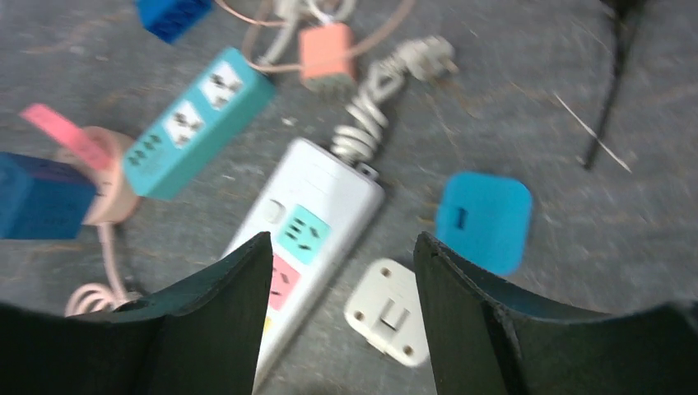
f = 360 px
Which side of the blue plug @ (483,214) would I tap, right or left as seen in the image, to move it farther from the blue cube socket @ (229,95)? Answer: Left
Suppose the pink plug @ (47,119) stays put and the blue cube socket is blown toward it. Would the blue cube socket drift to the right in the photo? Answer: No
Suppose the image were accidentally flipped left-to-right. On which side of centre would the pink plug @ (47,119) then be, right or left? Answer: Right
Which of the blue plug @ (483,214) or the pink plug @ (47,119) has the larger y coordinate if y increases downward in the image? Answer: The blue plug
